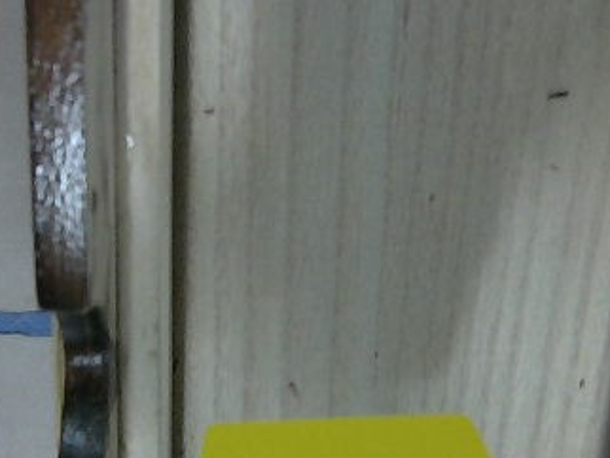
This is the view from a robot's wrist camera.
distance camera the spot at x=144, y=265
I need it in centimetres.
18.5 cm or so.

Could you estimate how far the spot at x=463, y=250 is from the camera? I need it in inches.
Close to 9.1 in.

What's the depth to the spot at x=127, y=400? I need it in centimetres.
Depth: 19.1 cm.

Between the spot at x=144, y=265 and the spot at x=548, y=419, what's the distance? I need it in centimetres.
About 12.8 cm.

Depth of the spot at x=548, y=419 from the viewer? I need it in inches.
It's 9.7 in away.

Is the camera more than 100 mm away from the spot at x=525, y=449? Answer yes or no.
Yes

